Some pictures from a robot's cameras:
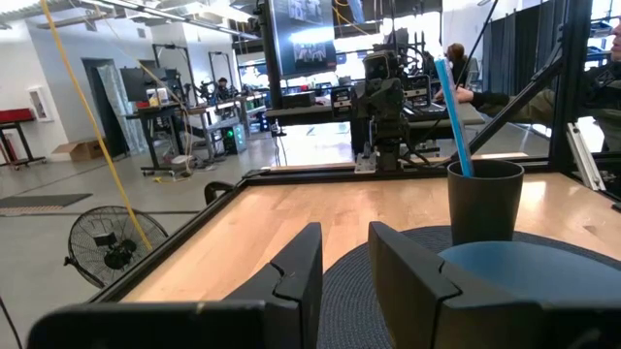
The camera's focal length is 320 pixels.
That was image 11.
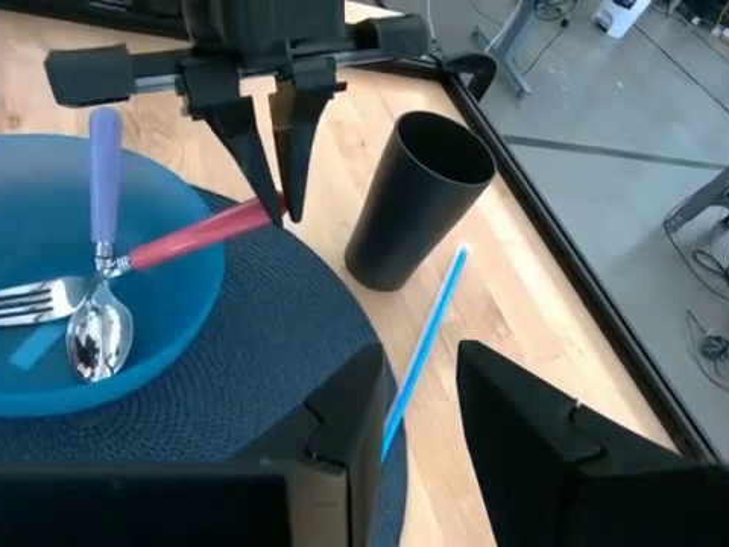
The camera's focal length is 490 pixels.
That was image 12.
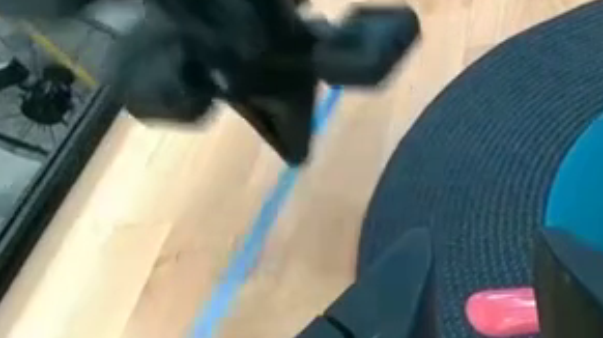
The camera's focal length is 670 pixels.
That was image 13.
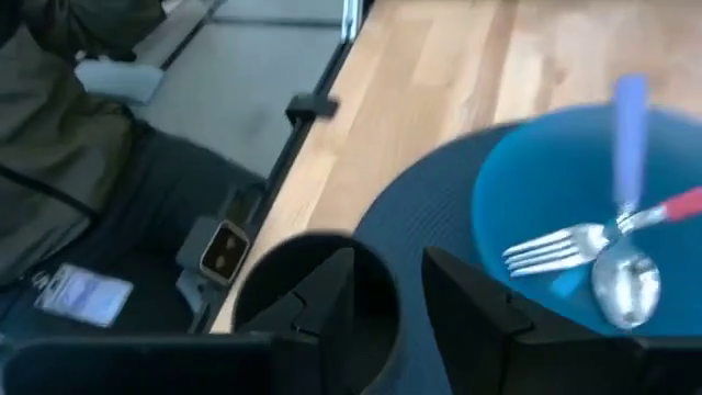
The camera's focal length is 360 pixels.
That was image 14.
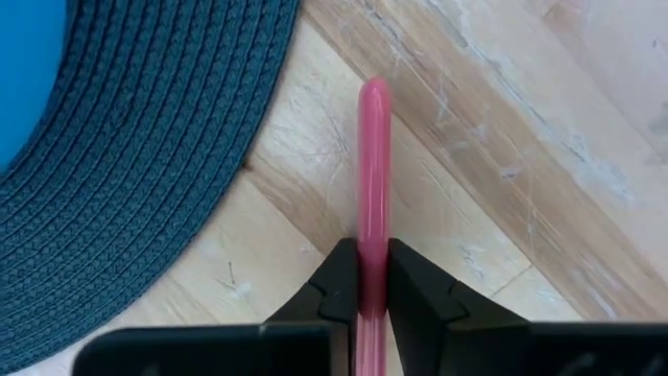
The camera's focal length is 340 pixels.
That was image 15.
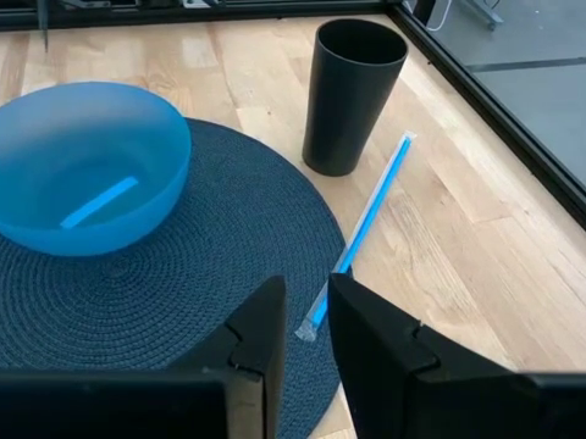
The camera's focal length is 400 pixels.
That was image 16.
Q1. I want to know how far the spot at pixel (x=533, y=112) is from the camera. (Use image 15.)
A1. 0.09 m.

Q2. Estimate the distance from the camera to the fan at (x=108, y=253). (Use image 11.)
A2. 1.65 m.

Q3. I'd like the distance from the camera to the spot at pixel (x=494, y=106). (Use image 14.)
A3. 0.35 m.

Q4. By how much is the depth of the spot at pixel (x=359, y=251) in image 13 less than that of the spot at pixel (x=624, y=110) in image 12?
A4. 2.96 m.

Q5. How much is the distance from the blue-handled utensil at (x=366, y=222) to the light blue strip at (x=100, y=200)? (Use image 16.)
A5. 0.24 m.

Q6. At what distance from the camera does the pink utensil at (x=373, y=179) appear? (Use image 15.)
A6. 0.09 m.

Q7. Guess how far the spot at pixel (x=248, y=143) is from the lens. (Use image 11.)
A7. 5.66 m.

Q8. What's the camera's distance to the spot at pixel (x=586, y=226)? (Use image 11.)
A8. 0.45 m.

